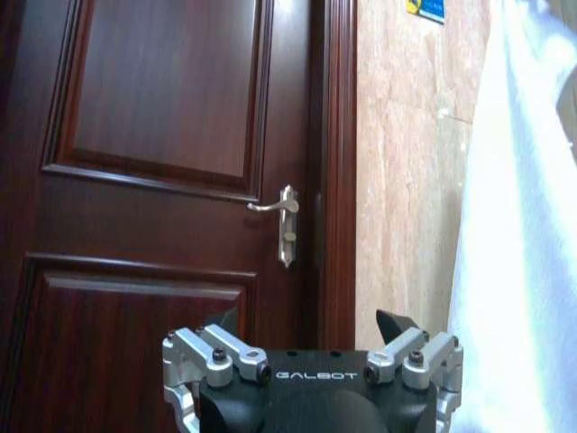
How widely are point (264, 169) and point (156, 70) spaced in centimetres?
29.9

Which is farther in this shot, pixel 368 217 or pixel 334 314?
pixel 368 217

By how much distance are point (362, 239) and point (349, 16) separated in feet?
1.318

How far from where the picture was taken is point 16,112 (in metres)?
0.583

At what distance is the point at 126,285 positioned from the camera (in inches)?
23.45

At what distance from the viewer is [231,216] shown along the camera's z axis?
0.673 metres

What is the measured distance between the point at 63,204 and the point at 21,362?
0.227 meters

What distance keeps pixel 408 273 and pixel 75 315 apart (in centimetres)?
69.4

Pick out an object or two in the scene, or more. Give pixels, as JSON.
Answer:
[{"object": "towel", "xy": [523, 244]}]

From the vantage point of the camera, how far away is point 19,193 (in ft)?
1.857

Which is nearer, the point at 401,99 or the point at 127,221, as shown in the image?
the point at 127,221

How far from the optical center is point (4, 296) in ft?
1.765

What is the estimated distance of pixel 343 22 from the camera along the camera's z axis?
27.56 inches

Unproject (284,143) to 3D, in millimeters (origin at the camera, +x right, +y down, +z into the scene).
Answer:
(-24, -140, 734)

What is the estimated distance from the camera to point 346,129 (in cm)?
65.5

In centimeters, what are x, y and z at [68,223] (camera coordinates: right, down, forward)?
(-45.1, 0.7, 58.3)

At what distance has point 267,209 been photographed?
0.684 m

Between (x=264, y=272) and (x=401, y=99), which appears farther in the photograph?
(x=401, y=99)
